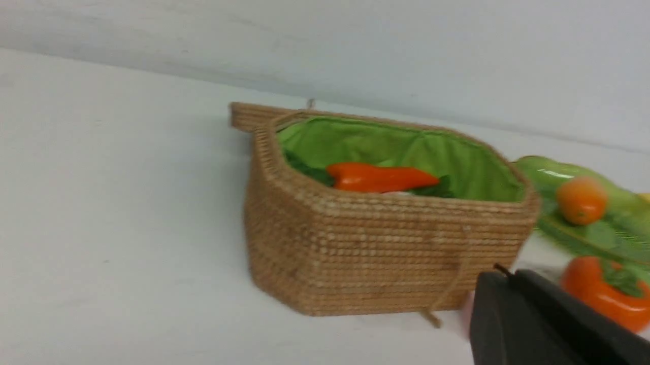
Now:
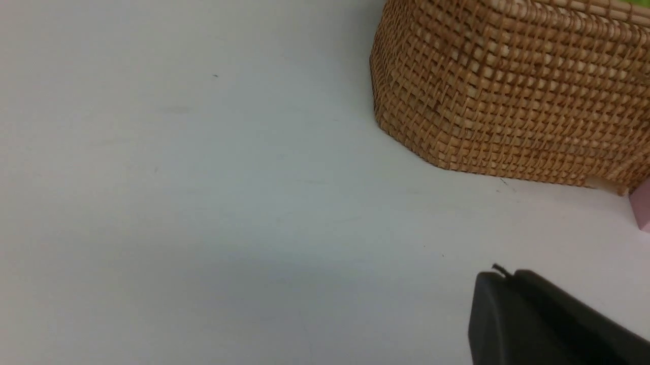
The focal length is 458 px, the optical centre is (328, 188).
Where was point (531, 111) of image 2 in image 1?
[363, 270]
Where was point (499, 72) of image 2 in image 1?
[332, 249]
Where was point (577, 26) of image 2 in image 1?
[376, 216]
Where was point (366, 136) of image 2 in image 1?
[244, 297]
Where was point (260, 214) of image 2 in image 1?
out of view
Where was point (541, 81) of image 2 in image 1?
[363, 251]
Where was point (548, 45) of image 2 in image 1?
[361, 229]
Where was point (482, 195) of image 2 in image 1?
[340, 336]
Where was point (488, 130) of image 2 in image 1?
[335, 286]
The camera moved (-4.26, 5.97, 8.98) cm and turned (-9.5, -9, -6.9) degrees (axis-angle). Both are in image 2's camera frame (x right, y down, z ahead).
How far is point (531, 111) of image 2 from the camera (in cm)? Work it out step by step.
Match in image 1: (363, 270)
Lens distortion: small
Without the rotation = (363, 270) rotated by (9.5, 9, 6.9) degrees = (430, 202)
Shift in x = 430 − 531 = -101 px
Pixels from centre = 430 − 328 = 102 px
Depth = (focal length × move right − pixels from centre × move ahead) ÷ shift = (458 × (-4.26) − 102 × 8.98) ÷ (-101) = (-1951.08 − 915.96) ÷ (-101) = -2867.04 ÷ (-101) = 28.4 cm
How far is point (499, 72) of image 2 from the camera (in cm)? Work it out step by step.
Match in image 1: (332, 249)
Lens distortion: small
Without the rotation = (332, 249) rotated by (9.5, 9, 6.9) degrees = (401, 177)
Shift in y = 177 − 72 = 105 px
Pixels from centre = 177 − 188 = -11 px
Depth = (focal length × move down − pixels from centre × move ahead) ÷ shift = (458 × 5.97 − (-11) × 8.98) ÷ 105 = (2734.26 − (-98.78)) ÷ 105 = 2833.04 ÷ 105 = 27.0 cm
